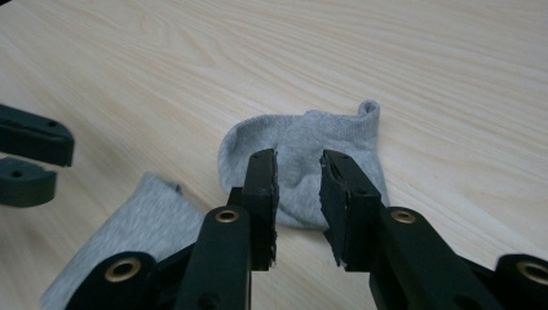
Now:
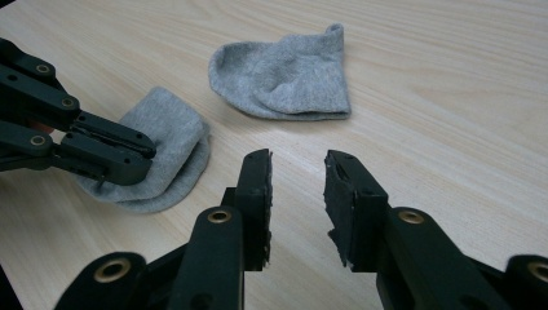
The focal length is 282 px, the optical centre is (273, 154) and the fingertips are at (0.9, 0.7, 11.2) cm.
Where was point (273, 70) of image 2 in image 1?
[297, 161]
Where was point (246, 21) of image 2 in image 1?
[256, 73]
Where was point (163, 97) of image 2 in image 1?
[162, 196]
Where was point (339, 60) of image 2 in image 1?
[374, 147]
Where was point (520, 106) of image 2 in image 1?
out of view
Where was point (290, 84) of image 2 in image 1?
[316, 176]
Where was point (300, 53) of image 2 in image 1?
[328, 137]
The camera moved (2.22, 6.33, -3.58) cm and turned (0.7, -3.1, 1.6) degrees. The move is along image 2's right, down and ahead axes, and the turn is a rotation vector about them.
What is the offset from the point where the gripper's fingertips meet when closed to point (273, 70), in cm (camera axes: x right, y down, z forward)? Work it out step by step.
Same point in image 1: (297, 161)
Lens distortion: small
With the camera's turn undone = (297, 161) rotated by (-0.7, 3.1, -1.6) degrees = (313, 164)
Shift in y = 164 - 70 = 94 px
Pixels from centre = 164 - 154 = 10 px
Depth = (focal length * move down - pixels from centre * move ahead) / shift = (282 * 6.33 - 10 * (-3.58)) / 94 = (1785.06 - (-35.8)) / 94 = 1820.86 / 94 = 19.4 cm
Right of the camera = (x - centre x) * depth / focal length = (273 - 273) * 19.4 / 282 = 0.0 cm
Down from the camera = (y - centre y) * depth / focal length = (70 - 154) * 19.4 / 282 = -5.8 cm
Offset = (right, down, depth) - fingertips = (0.0, -5.8, 19.4) - (0.9, 0.7, 11.2) = (-0.9, -6.5, 8.2) cm
Between the fingers? no
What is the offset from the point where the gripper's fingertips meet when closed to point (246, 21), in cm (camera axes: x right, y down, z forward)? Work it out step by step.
Same point in image 1: (256, 73)
Lens distortion: small
With the camera's turn undone = (256, 73) rotated by (-0.7, 3.1, -1.6) degrees = (269, 77)
Shift in y = 77 - 21 = 56 px
Pixels from centre = 77 - 154 = -77 px
Depth = (focal length * move down - pixels from centre * move ahead) / shift = (282 * 6.33 - (-77) * (-3.58)) / 56 = (1785.06 - 275.66) / 56 = 1509.4 / 56 = 27.0 cm
Right of the camera ~ -2.6 cm
Down from the camera ~ -12.9 cm
Offset = (right, down, depth) - fingertips = (-2.6, -12.9, 27.0) - (0.9, 0.7, 11.2) = (-3.5, -13.6, 15.8) cm
Between the fingers? no
